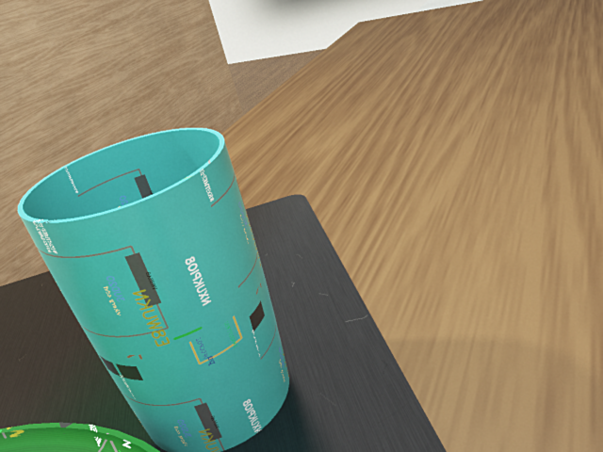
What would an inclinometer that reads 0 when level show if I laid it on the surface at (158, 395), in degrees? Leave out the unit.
87
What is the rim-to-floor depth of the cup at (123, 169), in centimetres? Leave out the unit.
11.7
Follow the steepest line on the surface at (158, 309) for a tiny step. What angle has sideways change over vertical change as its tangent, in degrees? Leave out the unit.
2
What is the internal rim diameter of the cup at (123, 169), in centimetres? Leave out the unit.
7.8
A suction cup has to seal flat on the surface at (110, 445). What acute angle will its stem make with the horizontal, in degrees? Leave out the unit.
44
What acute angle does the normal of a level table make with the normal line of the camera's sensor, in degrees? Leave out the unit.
63
